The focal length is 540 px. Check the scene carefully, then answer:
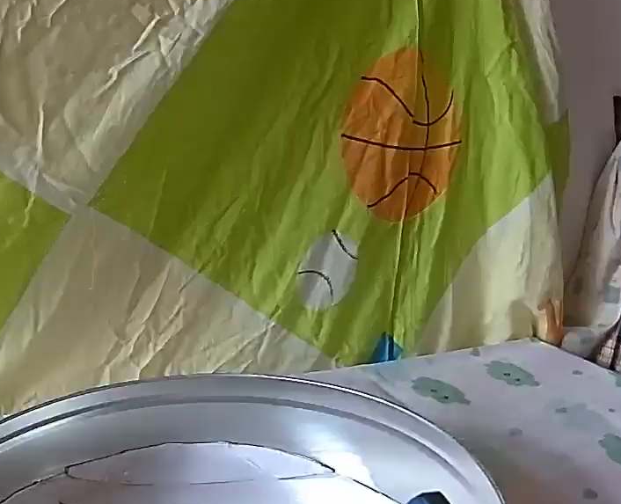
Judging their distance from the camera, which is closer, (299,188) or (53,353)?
(53,353)

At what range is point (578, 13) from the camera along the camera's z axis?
1.972 feet

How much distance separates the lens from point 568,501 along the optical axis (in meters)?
0.288

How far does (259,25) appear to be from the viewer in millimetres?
418

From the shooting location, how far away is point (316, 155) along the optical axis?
1.543ft

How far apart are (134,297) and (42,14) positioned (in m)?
0.241

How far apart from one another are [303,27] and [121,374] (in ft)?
1.116

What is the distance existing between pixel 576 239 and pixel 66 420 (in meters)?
0.614

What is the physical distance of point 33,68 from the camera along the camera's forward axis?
0.342 metres

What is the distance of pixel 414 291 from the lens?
0.525 m

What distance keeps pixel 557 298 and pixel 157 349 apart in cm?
42.4

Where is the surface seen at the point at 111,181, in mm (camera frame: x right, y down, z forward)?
(-147, -56, 387)

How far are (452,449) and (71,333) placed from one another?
0.311 metres

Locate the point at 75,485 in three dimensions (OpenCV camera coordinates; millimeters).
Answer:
(-140, 141, 284)

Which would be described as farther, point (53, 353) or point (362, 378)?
point (362, 378)

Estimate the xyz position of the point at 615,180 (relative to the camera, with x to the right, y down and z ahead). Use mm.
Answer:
(389, -102, 602)

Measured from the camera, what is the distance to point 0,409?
38.8 cm

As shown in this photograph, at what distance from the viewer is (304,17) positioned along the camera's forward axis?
0.441 meters

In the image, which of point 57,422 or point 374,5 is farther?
point 374,5

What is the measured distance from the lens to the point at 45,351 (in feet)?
1.304

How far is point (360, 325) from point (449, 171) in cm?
17.4

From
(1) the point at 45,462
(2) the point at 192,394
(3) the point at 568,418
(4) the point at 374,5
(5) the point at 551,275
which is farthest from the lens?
(5) the point at 551,275

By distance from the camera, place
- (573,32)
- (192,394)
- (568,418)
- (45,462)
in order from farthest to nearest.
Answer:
(573,32)
(568,418)
(192,394)
(45,462)
